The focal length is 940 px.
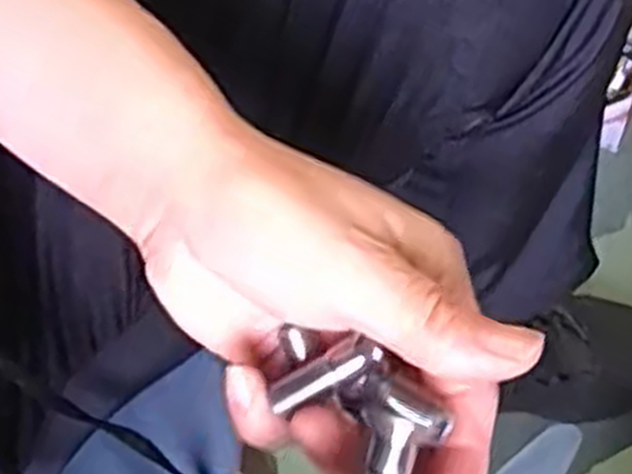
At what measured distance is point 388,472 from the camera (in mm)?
227

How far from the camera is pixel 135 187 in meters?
0.267

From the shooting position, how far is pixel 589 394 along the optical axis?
24.39 inches

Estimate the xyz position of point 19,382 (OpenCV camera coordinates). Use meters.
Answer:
(-0.115, 0.058, 0.385)

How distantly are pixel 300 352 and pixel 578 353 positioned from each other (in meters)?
0.408

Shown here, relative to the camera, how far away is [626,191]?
0.750 metres

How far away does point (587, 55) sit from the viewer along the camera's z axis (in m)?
0.394

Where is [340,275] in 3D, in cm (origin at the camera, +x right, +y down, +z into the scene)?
(0.7, 1.0, 23.8)

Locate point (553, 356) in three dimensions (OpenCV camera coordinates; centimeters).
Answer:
(16.3, 8.2, 62.7)

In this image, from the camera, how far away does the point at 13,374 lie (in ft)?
1.254

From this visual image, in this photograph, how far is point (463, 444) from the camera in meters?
0.252

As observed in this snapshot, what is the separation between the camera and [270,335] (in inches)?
10.89

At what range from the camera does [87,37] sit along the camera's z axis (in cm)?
27.7

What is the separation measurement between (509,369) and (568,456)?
304mm

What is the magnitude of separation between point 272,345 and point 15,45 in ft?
0.362
